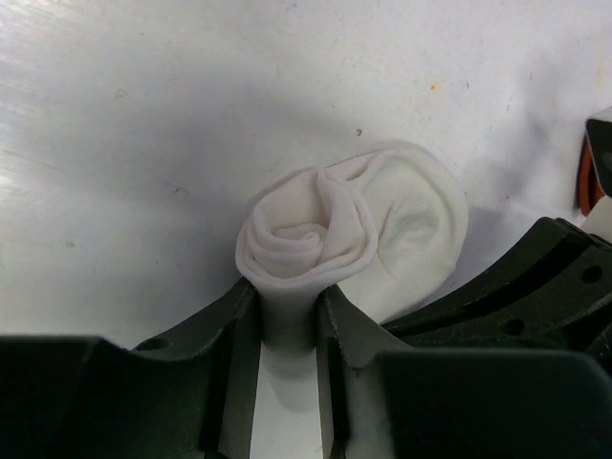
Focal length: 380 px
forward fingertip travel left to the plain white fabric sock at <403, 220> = 33 millimeters
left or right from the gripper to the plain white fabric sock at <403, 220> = right
